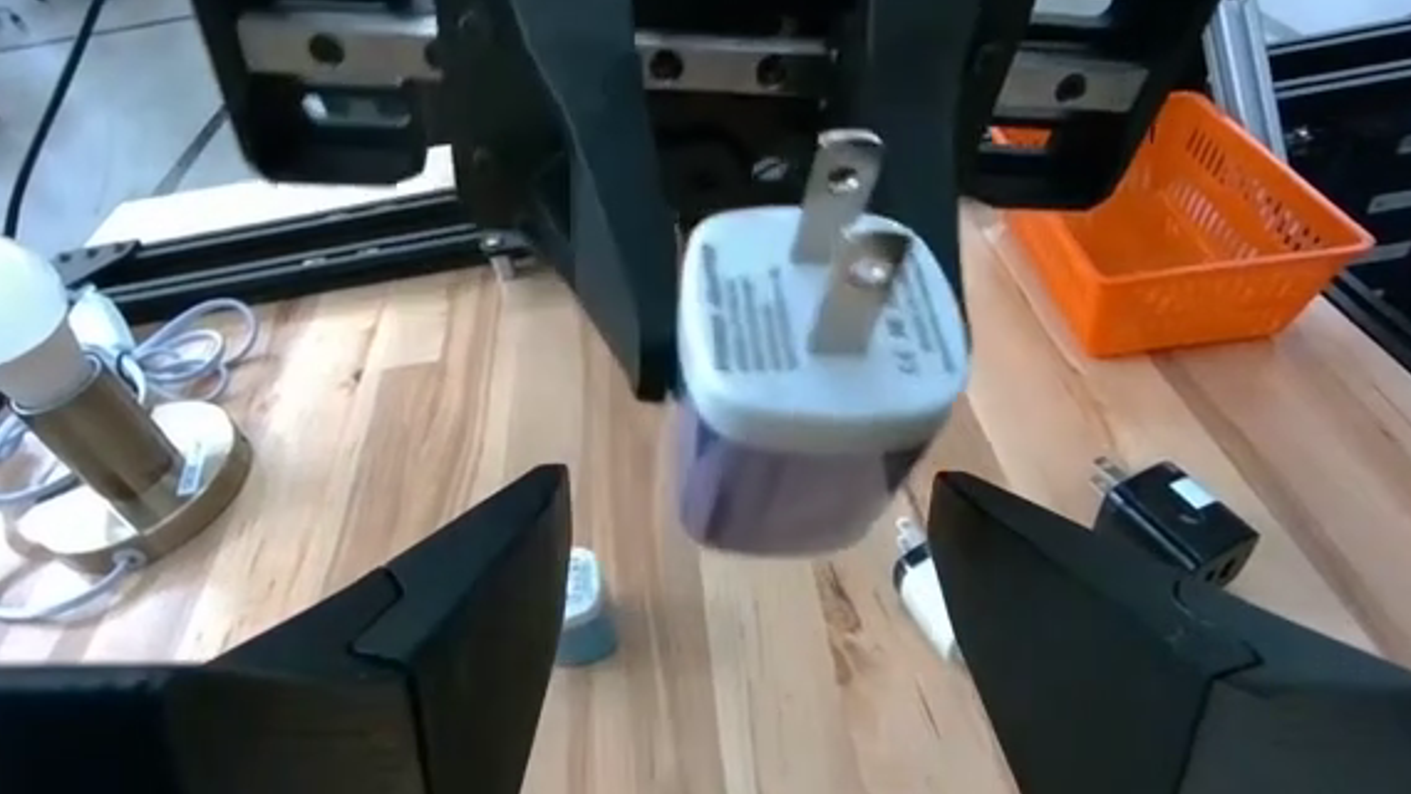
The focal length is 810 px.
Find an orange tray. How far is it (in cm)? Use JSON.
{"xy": [1184, 246], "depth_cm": 42.9}
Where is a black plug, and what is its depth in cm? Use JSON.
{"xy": [1161, 512], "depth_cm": 27.6}
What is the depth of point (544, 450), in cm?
39.3
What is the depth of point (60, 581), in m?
0.376
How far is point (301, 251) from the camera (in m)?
0.555
